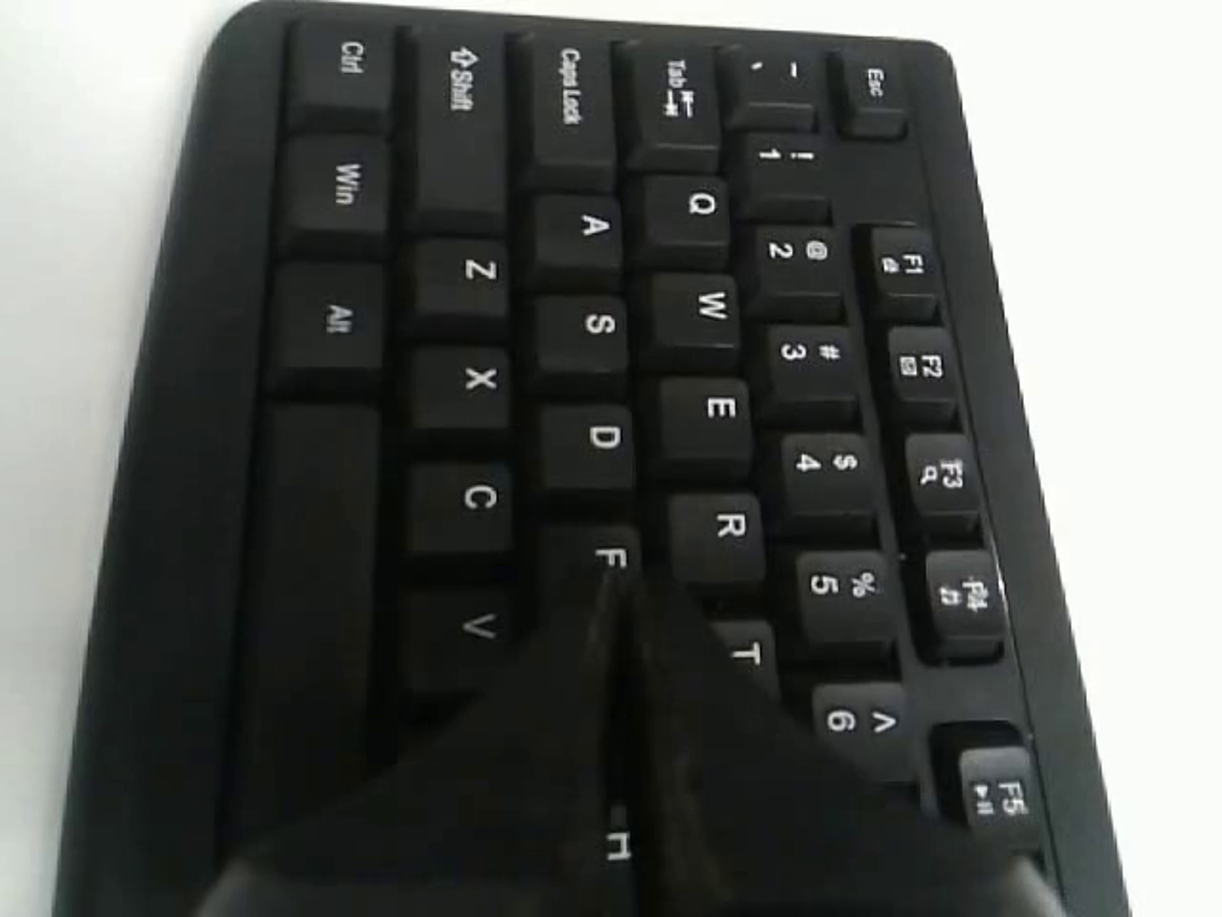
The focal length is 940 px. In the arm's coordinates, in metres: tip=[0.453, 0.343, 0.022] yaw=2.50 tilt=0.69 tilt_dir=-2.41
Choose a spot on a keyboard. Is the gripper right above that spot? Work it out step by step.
Keyboard: at (531, 300)
Spot straight below the gripper: (605, 687)
Offset right in the picture ≈ -0.012 m
Offset up in the picture ≈ 0.060 m
Picture right, in the arm's axes = (cos(yaw), sin(yaw)) = (cos(2.50), sin(2.50)) = (-0.801, 0.598)
Picture up, in the arm's axes = (-sin(yaw), cos(yaw)) = (-0.598, -0.801)
Move = offset right * picture right + offset up * picture up = -0.012 * (-0.801, 0.598) + 0.060 * (-0.598, -0.801) = (-0.026, -0.055) m
Target = tip + move = (0.453, 0.343) + (-0.026, -0.055) = (0.427, 0.288) m
Distance to move = sqrt((-0.026)^2 + (-0.055)^2) = 0.061 m
Lined up (within 0.02 m)? 0.061 >= 0.02, so no
